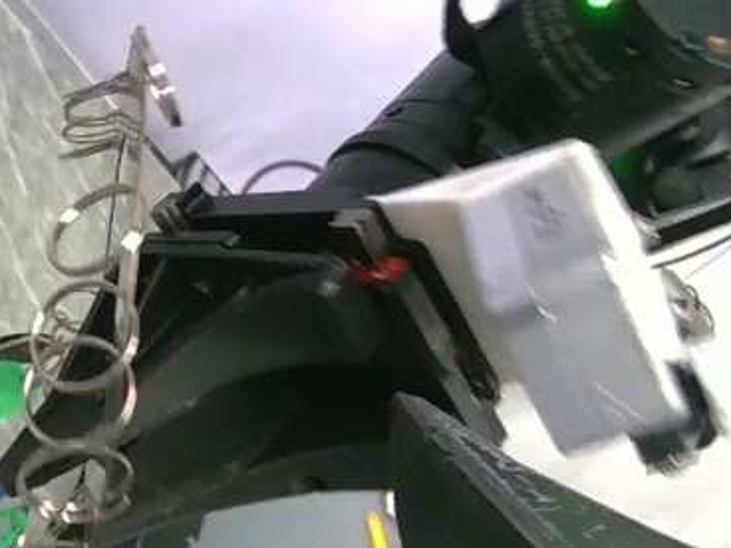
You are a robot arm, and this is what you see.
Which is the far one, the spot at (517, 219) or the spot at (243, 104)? The spot at (243, 104)
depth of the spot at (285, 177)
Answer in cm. Roughly 92.8 cm
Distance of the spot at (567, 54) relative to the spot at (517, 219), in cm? Roughly 7.4 cm
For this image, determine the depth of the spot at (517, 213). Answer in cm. Roughly 17.1 cm
